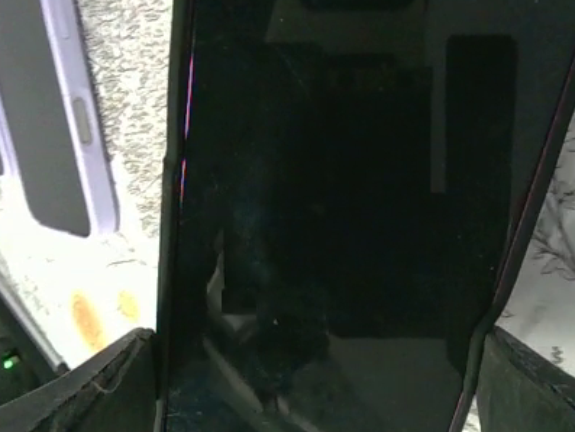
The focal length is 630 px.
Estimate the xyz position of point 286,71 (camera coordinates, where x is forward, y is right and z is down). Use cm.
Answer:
(12.1, 0.0, -2.7)

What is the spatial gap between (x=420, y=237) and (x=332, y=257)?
19 mm

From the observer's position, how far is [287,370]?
139mm

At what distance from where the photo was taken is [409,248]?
0.13 m

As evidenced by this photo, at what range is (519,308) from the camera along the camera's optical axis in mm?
145

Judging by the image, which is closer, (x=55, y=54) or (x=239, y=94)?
(x=239, y=94)

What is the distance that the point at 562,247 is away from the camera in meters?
0.13

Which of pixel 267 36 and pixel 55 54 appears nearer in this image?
pixel 267 36

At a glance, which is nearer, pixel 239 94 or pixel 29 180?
pixel 239 94

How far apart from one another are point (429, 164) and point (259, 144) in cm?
3.4

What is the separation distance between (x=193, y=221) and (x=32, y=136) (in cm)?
19.0

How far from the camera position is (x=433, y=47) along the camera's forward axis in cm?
11.7

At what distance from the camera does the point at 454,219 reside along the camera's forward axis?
126 mm

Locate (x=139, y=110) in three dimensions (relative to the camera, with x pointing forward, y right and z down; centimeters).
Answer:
(24.1, -5.5, -3.9)

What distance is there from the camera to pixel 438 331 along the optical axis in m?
0.13

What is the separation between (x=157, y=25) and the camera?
0.720 feet

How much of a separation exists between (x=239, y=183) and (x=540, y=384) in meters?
0.07

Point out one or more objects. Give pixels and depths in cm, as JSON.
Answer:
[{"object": "phone", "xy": [338, 196], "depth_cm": 12.7}]
